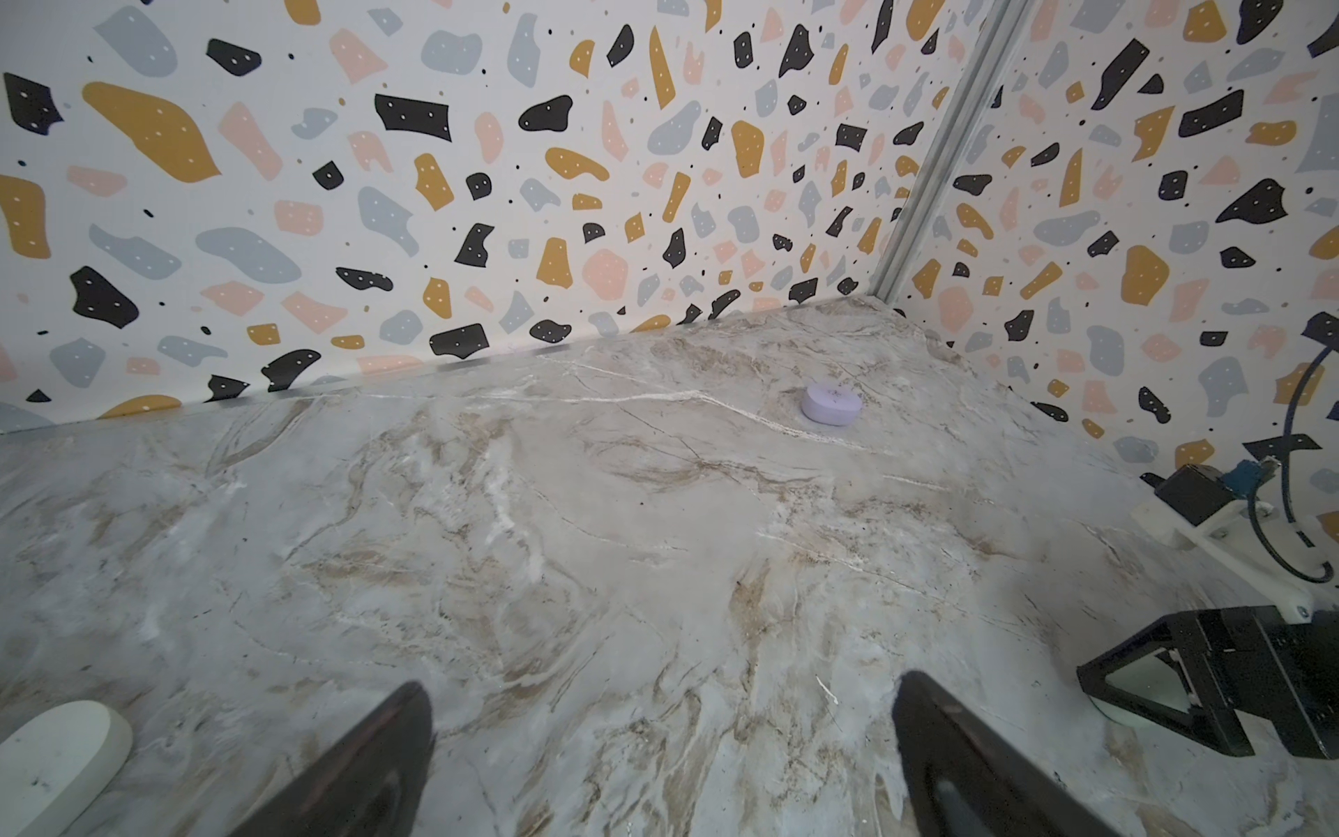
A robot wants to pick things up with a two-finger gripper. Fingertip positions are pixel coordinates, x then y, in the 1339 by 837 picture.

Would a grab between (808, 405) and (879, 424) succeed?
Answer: No

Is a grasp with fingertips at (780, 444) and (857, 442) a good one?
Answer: No

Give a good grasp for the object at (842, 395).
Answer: [[794, 416], [863, 414]]

